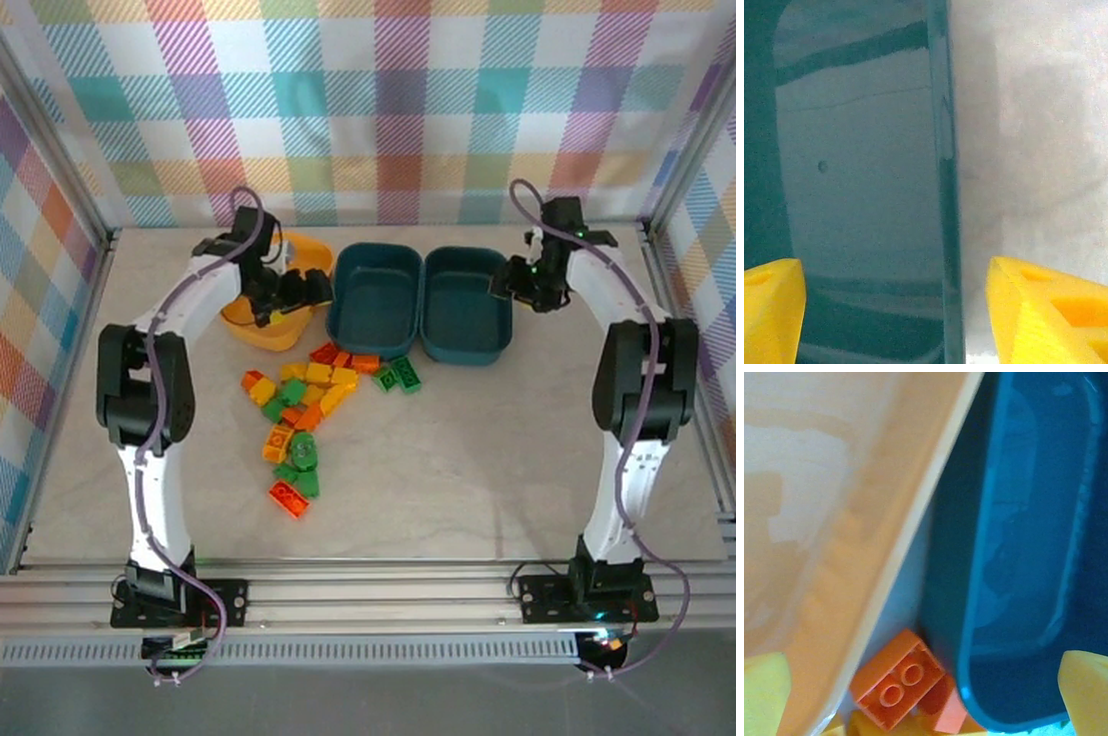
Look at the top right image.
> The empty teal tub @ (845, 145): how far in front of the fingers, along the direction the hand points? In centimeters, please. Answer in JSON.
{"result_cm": 10.1}
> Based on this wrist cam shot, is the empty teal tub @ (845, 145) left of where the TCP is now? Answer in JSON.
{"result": true}
